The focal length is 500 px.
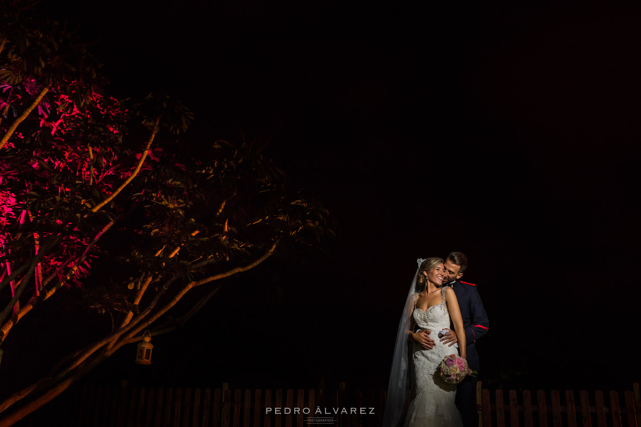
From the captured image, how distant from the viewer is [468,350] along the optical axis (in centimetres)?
494

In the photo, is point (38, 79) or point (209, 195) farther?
point (209, 195)

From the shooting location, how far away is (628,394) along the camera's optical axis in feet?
21.9

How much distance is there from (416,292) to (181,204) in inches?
156

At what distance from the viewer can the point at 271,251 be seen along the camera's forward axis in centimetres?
766

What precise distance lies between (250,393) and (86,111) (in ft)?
15.5

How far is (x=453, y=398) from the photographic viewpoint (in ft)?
15.5

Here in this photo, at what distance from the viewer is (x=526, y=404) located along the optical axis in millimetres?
6754

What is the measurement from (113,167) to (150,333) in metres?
2.57

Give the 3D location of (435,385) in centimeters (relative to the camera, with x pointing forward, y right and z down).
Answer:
(474, 108, 162)

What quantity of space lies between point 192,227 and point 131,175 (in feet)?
3.69

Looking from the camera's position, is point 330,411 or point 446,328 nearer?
point 446,328

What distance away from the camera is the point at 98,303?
6945 mm

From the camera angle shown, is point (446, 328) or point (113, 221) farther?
point (113, 221)

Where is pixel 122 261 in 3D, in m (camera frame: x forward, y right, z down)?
(7.61, -2.99, 0.73)

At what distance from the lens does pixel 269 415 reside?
294 inches

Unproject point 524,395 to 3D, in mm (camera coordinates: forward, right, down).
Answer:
(6793, 2756, 2460)

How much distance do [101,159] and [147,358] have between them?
2.87m

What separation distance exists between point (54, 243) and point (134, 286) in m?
1.46

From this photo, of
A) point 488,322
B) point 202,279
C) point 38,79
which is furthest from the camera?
point 202,279

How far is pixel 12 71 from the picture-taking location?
565 cm

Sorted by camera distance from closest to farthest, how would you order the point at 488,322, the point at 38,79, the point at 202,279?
the point at 488,322, the point at 38,79, the point at 202,279

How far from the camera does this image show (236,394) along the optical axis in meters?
7.55
